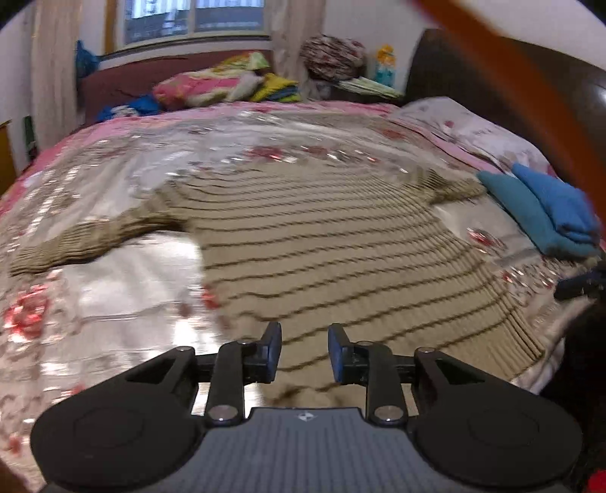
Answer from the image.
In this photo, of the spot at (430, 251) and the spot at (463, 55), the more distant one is the spot at (463, 55).
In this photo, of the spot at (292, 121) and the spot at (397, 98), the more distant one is the spot at (397, 98).
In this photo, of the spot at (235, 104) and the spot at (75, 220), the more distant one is the spot at (235, 104).
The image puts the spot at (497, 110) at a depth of 96.6 cm.
